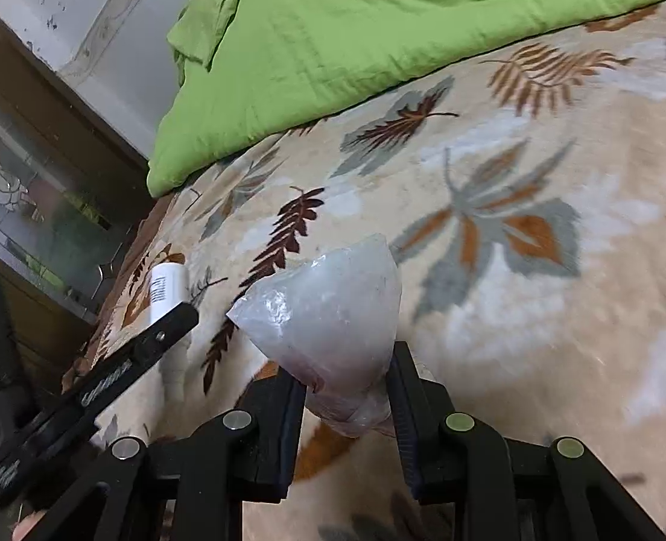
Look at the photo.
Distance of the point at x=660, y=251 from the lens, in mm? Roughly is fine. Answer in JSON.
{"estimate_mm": 138}

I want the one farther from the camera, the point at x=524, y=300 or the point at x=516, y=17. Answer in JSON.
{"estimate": "point at x=516, y=17"}

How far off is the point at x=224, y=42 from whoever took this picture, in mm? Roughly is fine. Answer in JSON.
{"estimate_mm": 542}

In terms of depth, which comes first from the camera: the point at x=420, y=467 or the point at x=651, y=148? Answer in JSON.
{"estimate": "point at x=420, y=467"}

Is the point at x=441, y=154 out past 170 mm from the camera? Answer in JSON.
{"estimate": true}

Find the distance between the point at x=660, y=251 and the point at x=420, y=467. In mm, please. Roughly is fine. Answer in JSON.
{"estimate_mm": 174}

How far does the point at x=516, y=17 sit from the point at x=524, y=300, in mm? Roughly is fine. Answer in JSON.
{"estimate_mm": 348}

